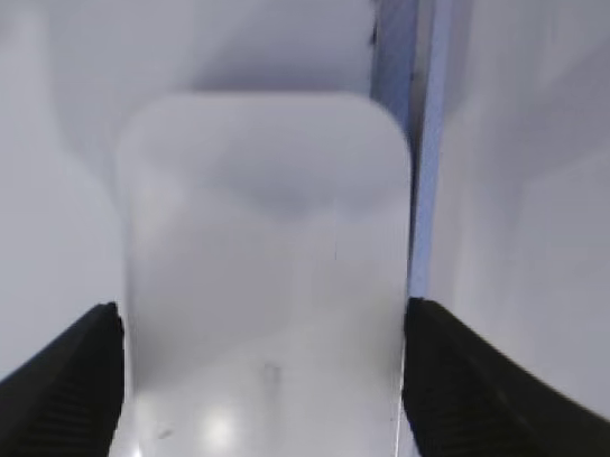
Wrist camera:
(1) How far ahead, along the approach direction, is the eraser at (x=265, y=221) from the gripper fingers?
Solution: ~0.8 cm.
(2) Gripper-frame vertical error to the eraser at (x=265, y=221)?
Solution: 2.5 cm up.
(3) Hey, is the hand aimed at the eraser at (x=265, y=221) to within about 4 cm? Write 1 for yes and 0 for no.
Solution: 1
